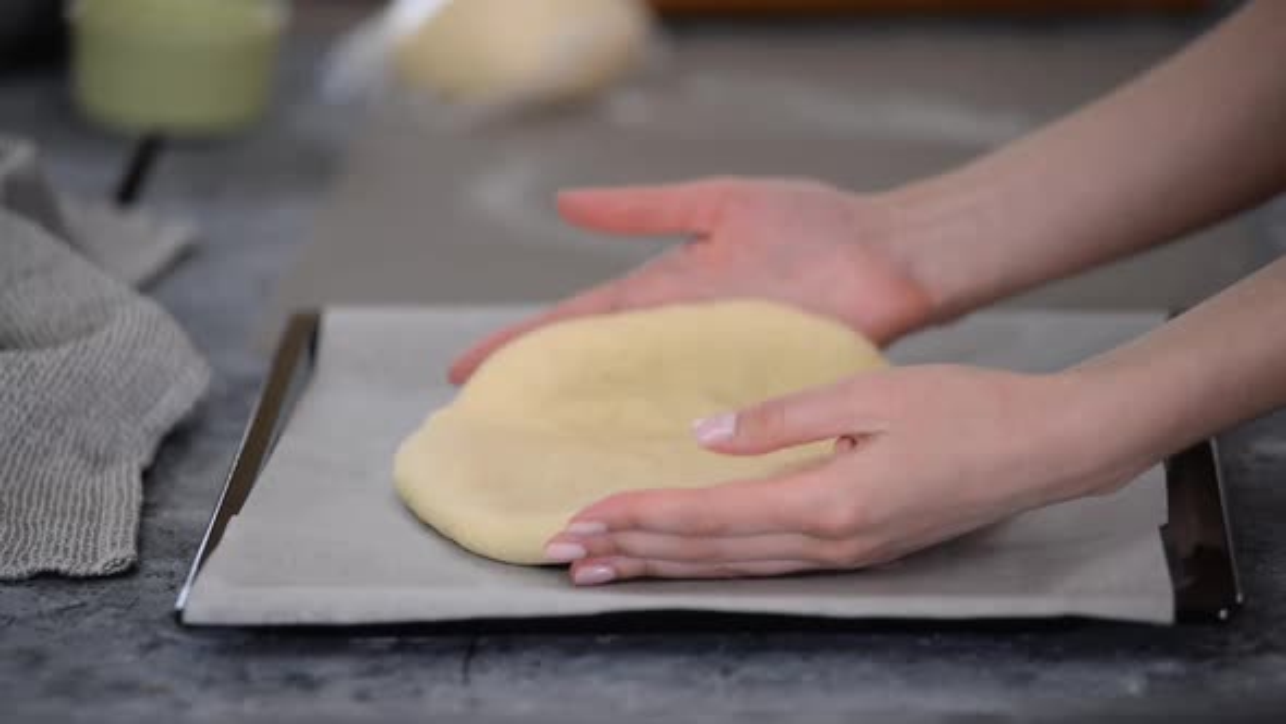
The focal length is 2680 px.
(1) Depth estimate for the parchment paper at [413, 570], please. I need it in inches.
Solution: It's roughly 37.5 inches from the lens.
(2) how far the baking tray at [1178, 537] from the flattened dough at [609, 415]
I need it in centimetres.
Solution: That's roughly 22.6 centimetres.
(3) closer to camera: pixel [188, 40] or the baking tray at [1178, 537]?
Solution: The baking tray at [1178, 537], it seems.
